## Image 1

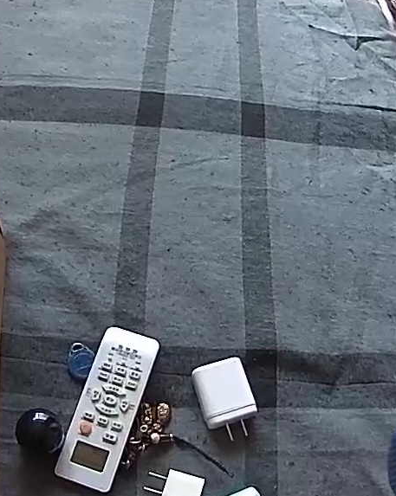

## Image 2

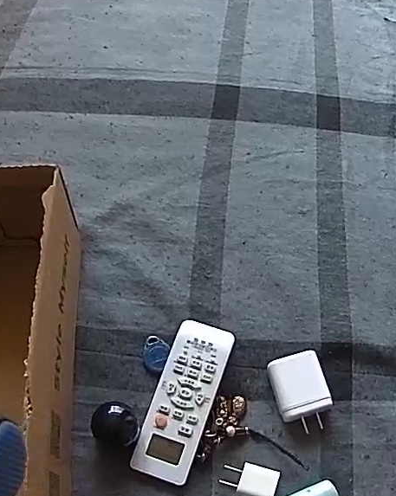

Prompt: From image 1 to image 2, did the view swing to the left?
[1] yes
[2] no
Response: 1

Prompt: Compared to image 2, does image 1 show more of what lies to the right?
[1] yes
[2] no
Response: 1

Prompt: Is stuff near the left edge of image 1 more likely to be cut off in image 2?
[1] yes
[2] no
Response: 2

